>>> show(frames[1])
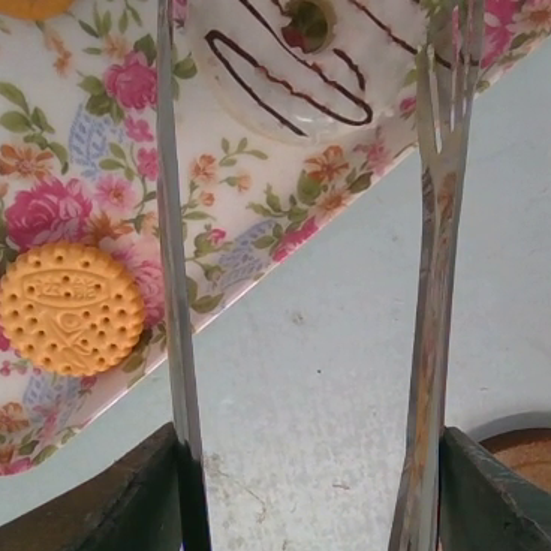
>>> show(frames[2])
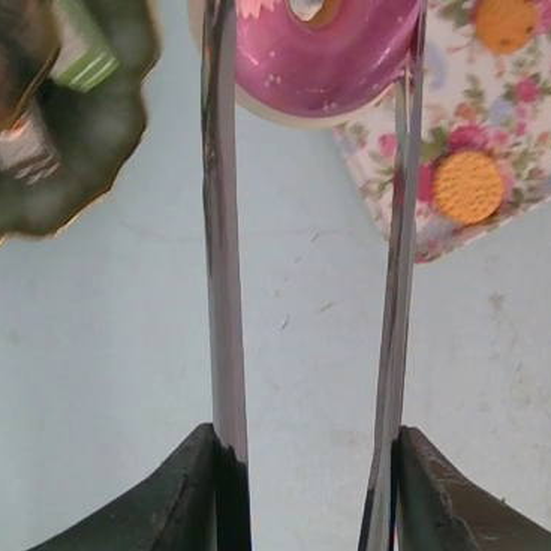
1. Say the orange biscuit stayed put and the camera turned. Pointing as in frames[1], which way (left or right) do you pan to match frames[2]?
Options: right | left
left
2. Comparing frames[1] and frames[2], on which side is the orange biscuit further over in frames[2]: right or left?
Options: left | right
right
